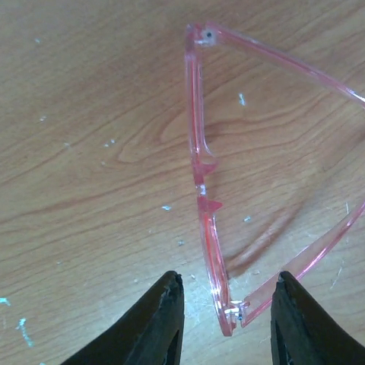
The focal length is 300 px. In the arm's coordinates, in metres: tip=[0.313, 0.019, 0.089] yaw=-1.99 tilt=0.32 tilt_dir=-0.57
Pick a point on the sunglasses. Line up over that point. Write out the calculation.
Sunglasses: pixel (199, 152)
Going straight down, the gripper lands at: (221, 213)
Error right in the picture ≈ -0.012 m
Error up in the picture ≈ 0.036 m
Picture right, in the arm's axes = (cos(yaw), sin(yaw)) = (cos(-1.99), sin(-1.99)) = (-0.407, -0.913)
Picture up, in the arm's axes = (-sin(yaw), cos(yaw)) = (0.913, -0.407)
Move = error right * picture right + error up * picture up = -0.012 * (-0.407, -0.913) + 0.036 * (0.913, -0.407) = (0.038, -0.004) m
Goal = tip + move = (0.313, 0.019) + (0.038, -0.004) = (0.351, 0.015) m
Length of the move = sqrt(0.038^2 + (-0.004)^2) = 0.038 m
Lined up before the move (within 0.02 m)? 0.038 >= 0.02, so no
